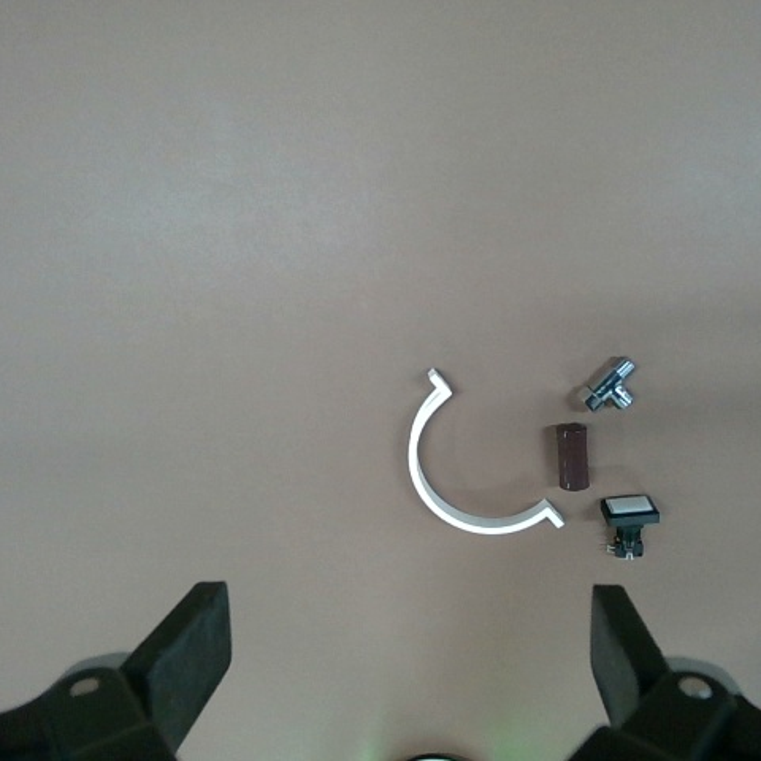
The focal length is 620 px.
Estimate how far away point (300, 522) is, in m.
0.63
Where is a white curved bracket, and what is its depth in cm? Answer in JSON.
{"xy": [425, 490], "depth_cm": 60.1}
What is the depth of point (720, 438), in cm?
61.1
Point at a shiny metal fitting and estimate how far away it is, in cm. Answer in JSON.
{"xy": [617, 386], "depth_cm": 58.1}
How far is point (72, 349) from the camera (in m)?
0.59
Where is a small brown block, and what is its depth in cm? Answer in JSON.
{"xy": [571, 454], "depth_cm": 59.2}
